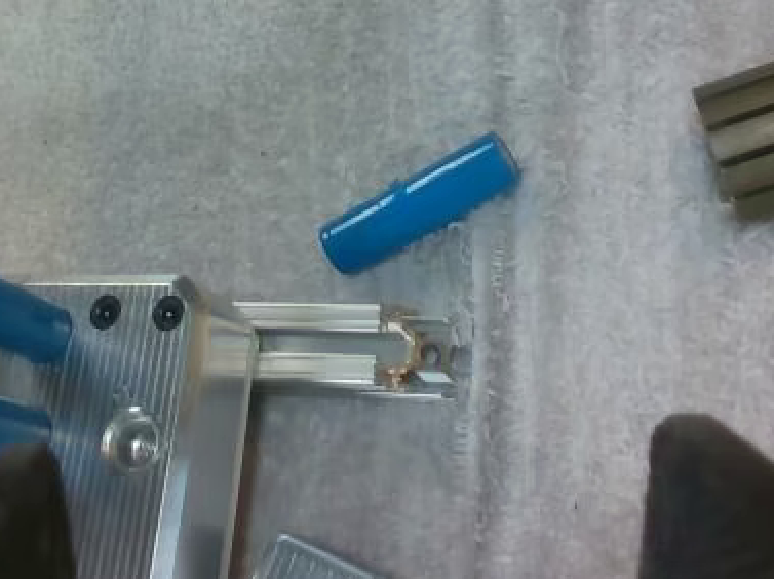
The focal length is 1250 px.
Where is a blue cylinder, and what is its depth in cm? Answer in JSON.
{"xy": [479, 171], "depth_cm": 38.0}
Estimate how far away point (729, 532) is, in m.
0.086
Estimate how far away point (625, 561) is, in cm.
33.7
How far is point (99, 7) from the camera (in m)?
0.494
